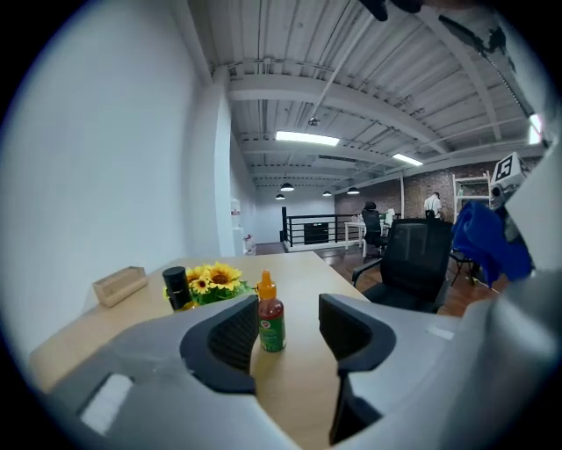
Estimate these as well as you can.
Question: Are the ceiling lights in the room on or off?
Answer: On

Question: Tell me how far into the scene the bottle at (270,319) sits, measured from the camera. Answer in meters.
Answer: 0.20 metres.

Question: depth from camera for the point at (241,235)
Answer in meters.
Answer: 1.97 metres.

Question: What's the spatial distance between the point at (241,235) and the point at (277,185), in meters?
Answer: 3.50 metres.

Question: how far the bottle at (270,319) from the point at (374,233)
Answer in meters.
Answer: 2.77 metres.

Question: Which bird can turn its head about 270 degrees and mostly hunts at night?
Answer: An owl

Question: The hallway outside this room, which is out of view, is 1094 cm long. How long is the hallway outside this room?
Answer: 1094 cm

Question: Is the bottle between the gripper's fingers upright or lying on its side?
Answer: Upright

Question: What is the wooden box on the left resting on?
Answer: The table

